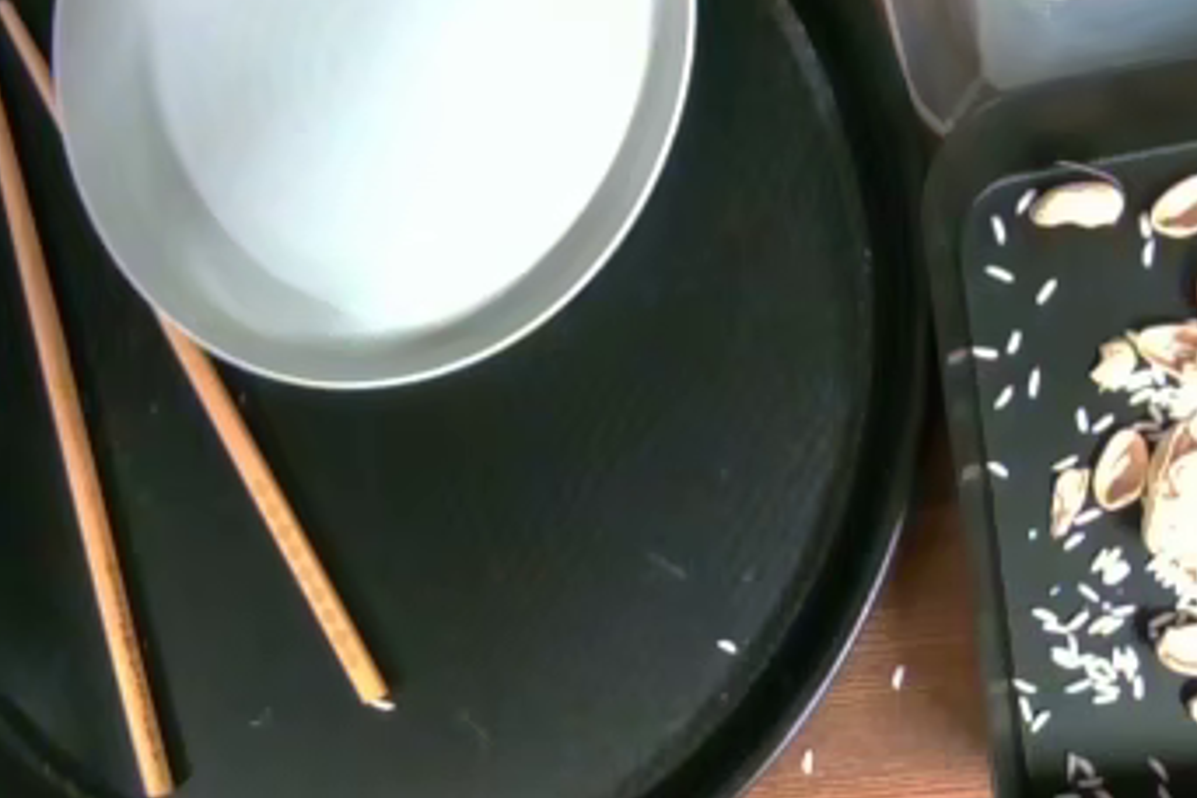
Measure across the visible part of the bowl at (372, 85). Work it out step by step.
Physical size ≈ 17.3 cm
Opposite edges: (68, 148), (666, 148)
Size in the image = 666 − 68 = 598 px
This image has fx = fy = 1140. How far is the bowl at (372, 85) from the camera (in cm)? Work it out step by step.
Depth = focal length × physical size ÷ size in the image = 1140 × 17.3 ÷ 598 = 33.0 cm
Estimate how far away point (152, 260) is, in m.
0.325
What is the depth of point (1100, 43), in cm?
23.0
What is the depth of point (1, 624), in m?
0.364
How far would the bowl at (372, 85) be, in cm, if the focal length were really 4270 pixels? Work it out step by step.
Depth = focal length × physical size ÷ size in the image = 4270 × 17.3 ÷ 598 = 123.5 cm
